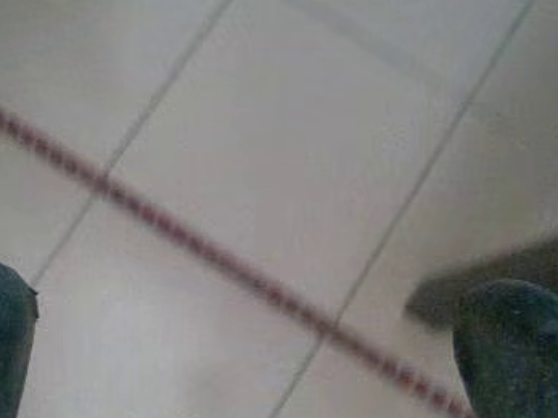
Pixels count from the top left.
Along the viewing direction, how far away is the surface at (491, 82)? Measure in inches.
The surface at (491, 82) sits about 33.0 inches away.
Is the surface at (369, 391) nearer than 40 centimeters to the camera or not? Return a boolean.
false
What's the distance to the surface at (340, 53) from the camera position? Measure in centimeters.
80.0 centimeters or so.
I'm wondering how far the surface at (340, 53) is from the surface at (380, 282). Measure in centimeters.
Straight line: 27.7 centimeters.
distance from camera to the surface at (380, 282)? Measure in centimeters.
The surface at (380, 282) sits about 72.2 centimeters away.
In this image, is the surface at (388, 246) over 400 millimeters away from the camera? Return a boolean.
true
